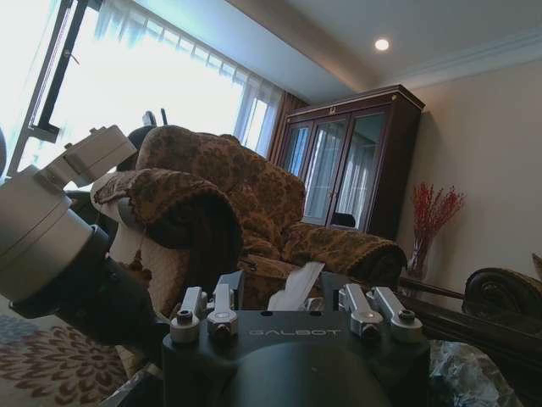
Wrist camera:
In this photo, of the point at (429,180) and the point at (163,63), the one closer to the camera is the point at (429,180).
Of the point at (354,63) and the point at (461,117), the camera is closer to the point at (461,117).
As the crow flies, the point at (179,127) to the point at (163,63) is 2.10 m.
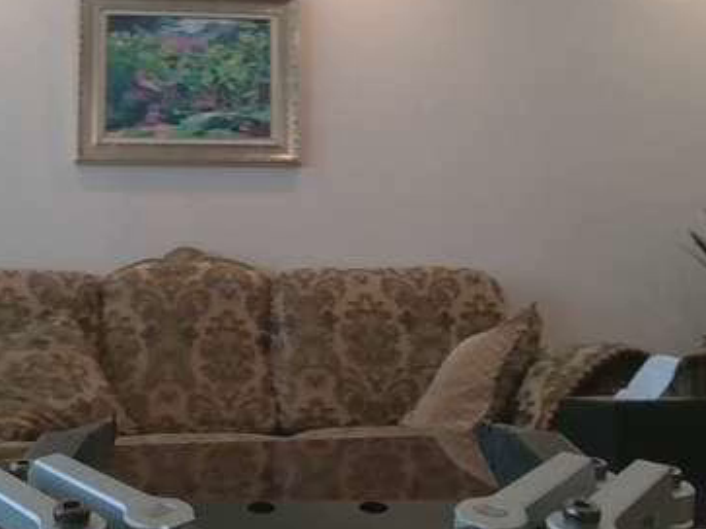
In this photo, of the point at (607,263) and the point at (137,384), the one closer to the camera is the point at (137,384).
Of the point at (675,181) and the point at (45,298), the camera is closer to the point at (45,298).
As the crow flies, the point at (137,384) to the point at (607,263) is 1.71 m.
